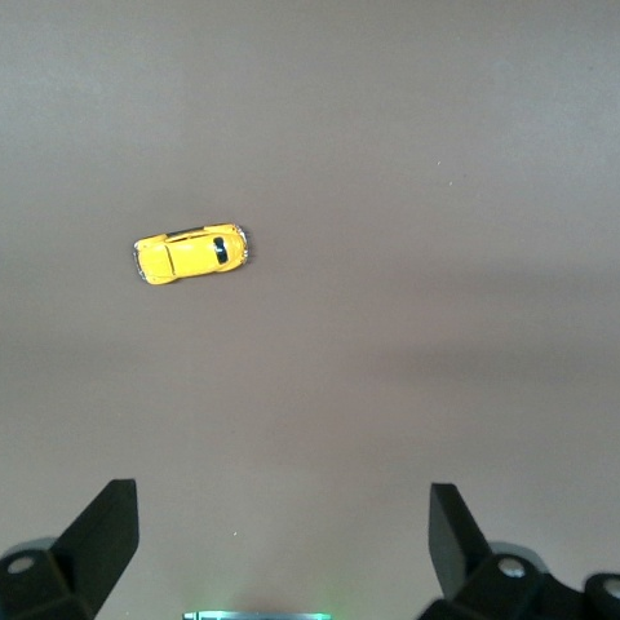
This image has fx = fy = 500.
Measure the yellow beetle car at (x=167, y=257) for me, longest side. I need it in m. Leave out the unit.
0.110
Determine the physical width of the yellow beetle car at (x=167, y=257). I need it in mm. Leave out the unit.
46
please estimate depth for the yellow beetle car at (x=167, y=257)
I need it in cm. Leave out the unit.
48.0
